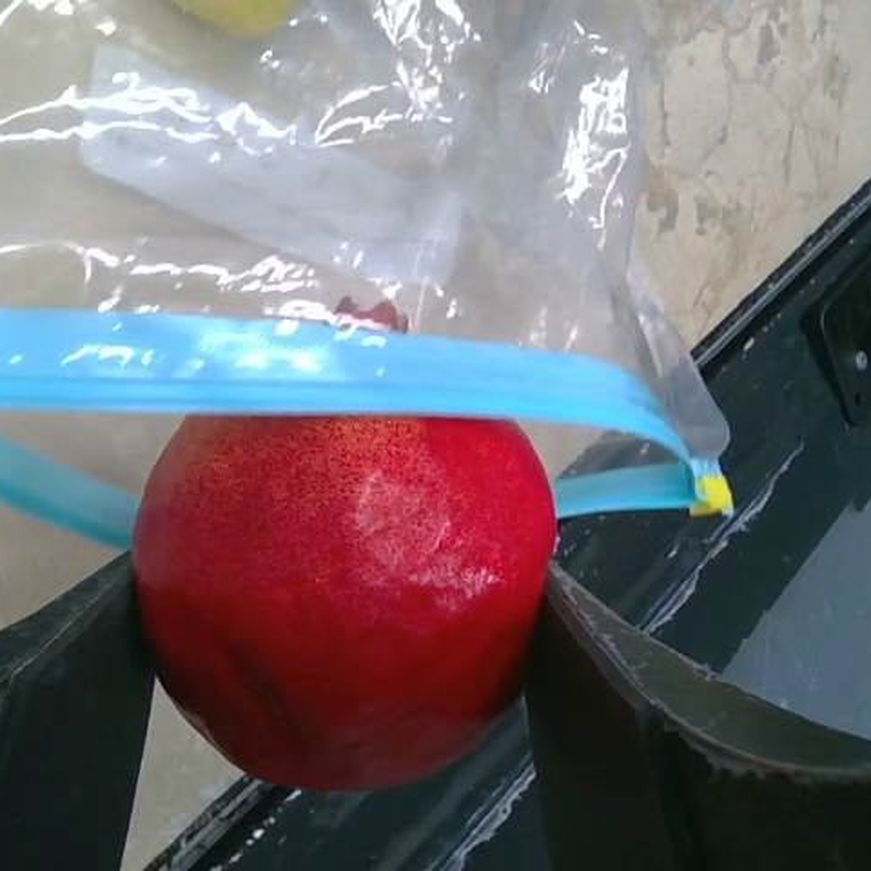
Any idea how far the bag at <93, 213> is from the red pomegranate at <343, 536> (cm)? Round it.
14 cm
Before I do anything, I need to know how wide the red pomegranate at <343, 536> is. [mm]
60 mm
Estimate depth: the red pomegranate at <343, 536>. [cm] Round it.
11 cm
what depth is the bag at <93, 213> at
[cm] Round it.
21 cm
